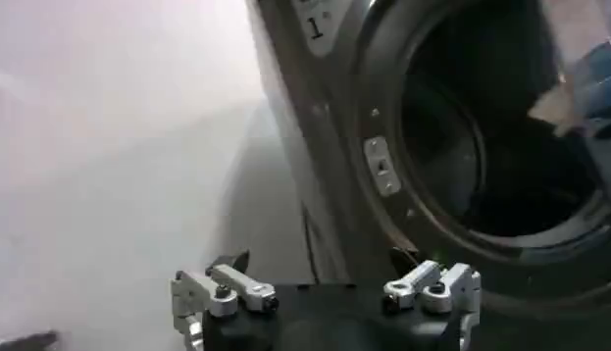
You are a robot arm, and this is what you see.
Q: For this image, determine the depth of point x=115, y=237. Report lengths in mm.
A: Looks like 1246 millimetres.
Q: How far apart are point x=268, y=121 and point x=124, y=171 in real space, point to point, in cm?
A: That's roughly 62 centimetres.
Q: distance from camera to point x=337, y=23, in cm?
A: 55 centimetres.
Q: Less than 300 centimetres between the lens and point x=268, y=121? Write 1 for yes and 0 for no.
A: 1
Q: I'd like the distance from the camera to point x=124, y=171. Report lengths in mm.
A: About 1302 millimetres.
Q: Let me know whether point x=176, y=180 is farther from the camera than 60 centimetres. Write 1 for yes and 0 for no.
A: 1
